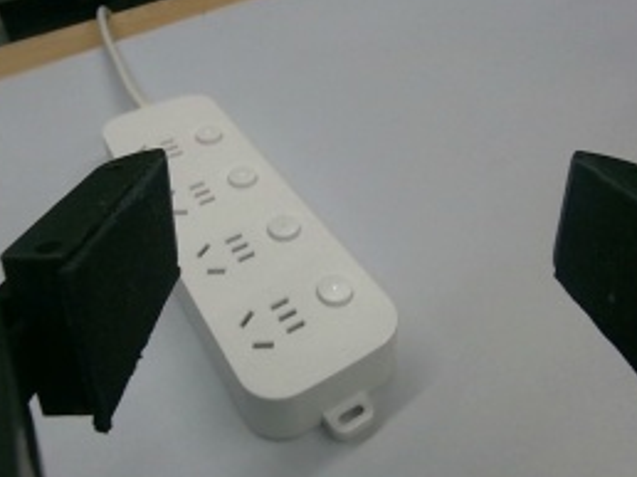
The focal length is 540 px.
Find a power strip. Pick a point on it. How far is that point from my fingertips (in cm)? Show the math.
Where the fingertips would meet: at (352, 184), depth ≈ 10.8 cm
Power strip: at (290, 310), depth ≈ 21.2 cm
Ahead = object depth − fingertip depth = 21.2 − 10.8 = 10.4 cm
Right of the fingertips ≈ -2.0 cm
Down from the fingertips ≈ 4.5 cm
Total distance = √(ahead² + right² + down²) = √(10.4² + (-2.0)² + 4.5²) = 11.5 cm
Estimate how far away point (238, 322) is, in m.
0.208
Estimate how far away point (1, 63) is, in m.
0.454
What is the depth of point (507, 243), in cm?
28.0
